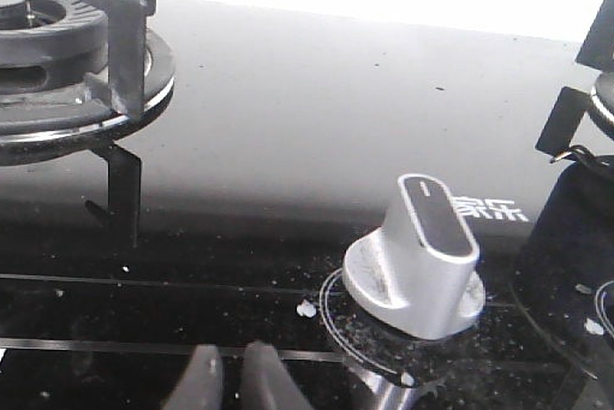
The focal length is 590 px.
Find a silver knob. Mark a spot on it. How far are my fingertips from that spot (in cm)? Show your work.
Where the fingertips would meet: pixel (234, 388), depth ≈ 11.6 cm
Silver knob: pixel (407, 273), depth ≈ 16.9 cm
Ahead = object depth - fingertip depth = 16.9 - 11.6 = 5.3 cm
Right of the fingertips ≈ 4.9 cm
Down from the fingertips ≈ -1.8 cm
Total distance = √(ahead² + right² + down²) = √(5.3² + 4.9² + (-1.8)²) = 7.4 cm
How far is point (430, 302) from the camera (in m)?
0.165
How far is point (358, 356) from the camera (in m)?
0.177
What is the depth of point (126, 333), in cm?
17.6
